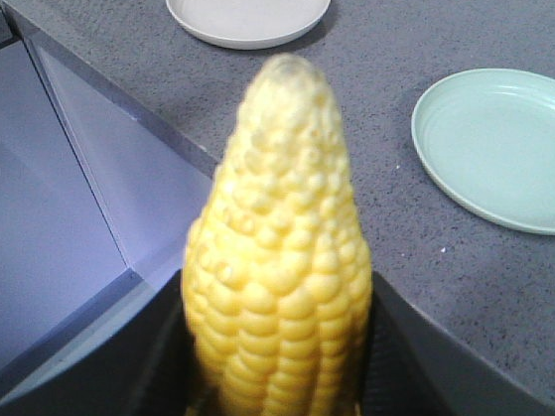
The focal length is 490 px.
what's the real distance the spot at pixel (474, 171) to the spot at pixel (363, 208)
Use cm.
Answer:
About 10.6 centimeters.
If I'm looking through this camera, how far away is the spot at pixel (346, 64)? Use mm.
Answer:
About 539 millimeters.
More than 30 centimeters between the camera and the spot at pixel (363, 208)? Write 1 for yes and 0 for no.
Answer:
1
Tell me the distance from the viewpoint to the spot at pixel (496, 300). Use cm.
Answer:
About 37.5 centimeters.
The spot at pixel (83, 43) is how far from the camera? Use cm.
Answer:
About 56.5 centimeters.
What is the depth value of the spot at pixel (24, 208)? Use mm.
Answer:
About 840 millimeters.
